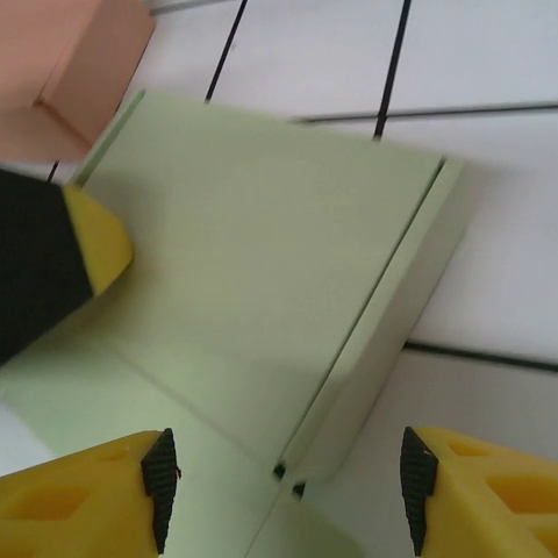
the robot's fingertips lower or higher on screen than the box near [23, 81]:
lower
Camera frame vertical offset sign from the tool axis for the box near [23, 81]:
up
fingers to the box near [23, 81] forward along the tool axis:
8.1in
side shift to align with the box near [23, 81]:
left: 5.6in
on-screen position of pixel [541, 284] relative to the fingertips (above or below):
above
